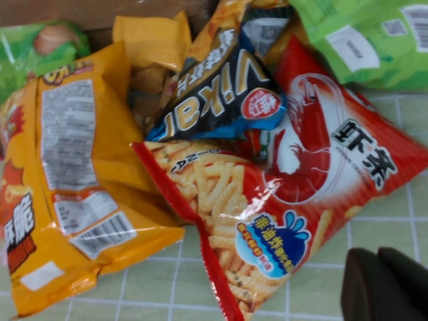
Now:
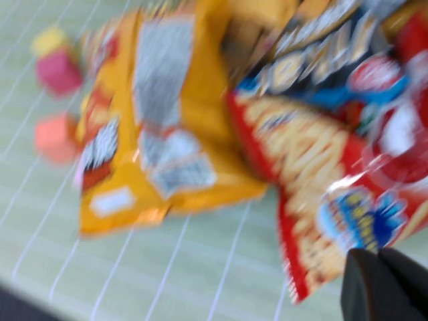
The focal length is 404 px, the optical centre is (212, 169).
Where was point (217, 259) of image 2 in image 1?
[160, 307]
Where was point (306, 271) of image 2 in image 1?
[238, 299]
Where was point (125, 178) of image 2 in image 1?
[48, 250]
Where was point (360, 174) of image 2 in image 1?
[263, 199]
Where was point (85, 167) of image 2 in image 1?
[8, 249]
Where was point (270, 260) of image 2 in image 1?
[209, 295]
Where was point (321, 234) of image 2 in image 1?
[243, 261]
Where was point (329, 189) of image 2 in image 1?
[239, 218]
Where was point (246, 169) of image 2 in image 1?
[165, 215]
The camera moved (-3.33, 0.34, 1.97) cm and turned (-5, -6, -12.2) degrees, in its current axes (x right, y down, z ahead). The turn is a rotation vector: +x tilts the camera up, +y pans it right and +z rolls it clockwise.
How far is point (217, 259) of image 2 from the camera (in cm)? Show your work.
Match in image 1: (160, 307)
Lens distortion: small
With the camera's turn undone = (160, 307) rotated by (5, 6, 12.2) degrees = (180, 259)
Parallax in x = 180 - 217 = -37 px
Pixels from centre = 180 - 212 = -32 px
Depth = (focal length × move right - pixels from centre × move ahead) / parallax = (404 × (-3.33) - (-32) × 1.97) / (-37) = (-1345.32 - (-63.04)) / (-37) = -1282.28 / (-37) = 34.7 cm
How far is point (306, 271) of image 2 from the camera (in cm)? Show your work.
Match in image 1: (238, 299)
Lens distortion: small
With the camera's turn undone = (238, 299) rotated by (5, 6, 12.2) degrees = (255, 269)
Parallax in x = 255 - 306 = -51 px
Pixels from centre = 255 - 212 = 43 px
Depth = (focal length × move right - pixels from centre × move ahead) / parallax = (404 × (-3.33) - 43 × 1.97) / (-51) = (-1345.32 - 84.71) / (-51) = -1430.03 / (-51) = 28.0 cm
